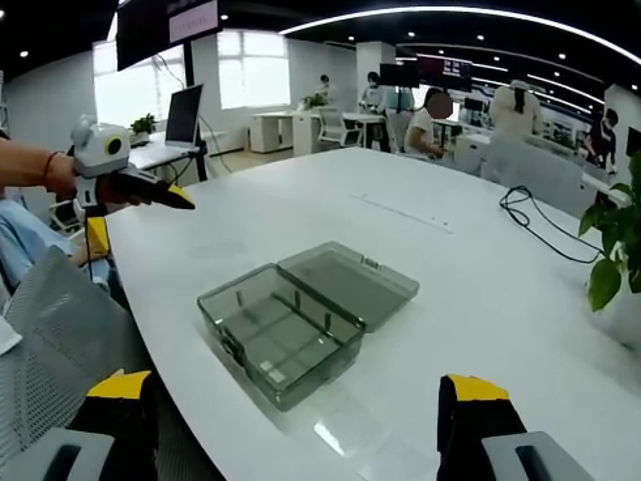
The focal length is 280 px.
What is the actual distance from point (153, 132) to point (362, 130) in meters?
2.837

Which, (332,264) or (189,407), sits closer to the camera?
(189,407)

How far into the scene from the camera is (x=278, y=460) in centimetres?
17.7

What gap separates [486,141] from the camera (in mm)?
2252

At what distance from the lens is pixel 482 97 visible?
505.0cm

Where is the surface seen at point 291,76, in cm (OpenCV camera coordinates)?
(-55.6, -357.8, 523.5)

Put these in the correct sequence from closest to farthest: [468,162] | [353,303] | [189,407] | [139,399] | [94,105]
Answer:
[139,399], [189,407], [353,303], [468,162], [94,105]

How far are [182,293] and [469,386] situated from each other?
0.385 m

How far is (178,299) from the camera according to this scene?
35.5cm

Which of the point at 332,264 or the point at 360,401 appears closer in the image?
the point at 360,401

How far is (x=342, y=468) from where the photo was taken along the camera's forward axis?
0.171 meters

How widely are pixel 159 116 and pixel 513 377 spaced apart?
534.0cm

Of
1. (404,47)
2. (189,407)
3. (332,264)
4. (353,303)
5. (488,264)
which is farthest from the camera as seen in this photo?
(404,47)

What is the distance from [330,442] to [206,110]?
209.88 inches

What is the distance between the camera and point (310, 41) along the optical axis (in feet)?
16.976

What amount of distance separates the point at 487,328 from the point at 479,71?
273.29 inches

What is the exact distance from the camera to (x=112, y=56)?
2897mm

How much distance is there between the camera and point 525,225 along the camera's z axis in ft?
1.946

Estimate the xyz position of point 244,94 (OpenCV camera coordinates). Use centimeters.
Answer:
(-142.8, -288.8, 475.0)

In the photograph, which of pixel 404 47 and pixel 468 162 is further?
pixel 404 47

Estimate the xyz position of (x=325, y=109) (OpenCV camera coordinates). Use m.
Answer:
(0.097, -1.813, 3.513)

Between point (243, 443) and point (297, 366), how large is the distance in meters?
0.101

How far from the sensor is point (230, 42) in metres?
4.134
